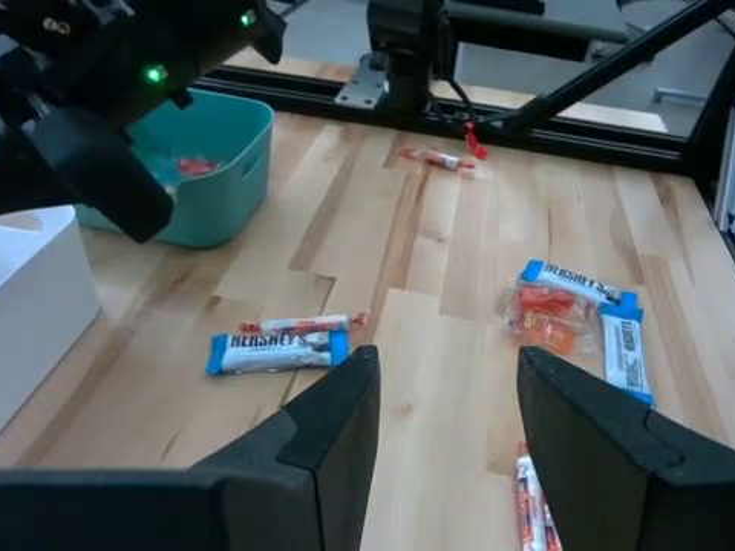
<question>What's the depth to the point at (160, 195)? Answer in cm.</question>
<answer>24.1 centimetres</answer>
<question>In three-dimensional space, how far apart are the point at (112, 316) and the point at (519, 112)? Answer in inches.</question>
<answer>18.6 inches</answer>
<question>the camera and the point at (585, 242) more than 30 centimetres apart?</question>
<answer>Yes</answer>
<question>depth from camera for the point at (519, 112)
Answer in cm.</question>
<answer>57.6 centimetres</answer>
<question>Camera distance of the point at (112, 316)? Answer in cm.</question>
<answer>37.3 centimetres</answer>
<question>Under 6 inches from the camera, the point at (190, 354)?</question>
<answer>No</answer>
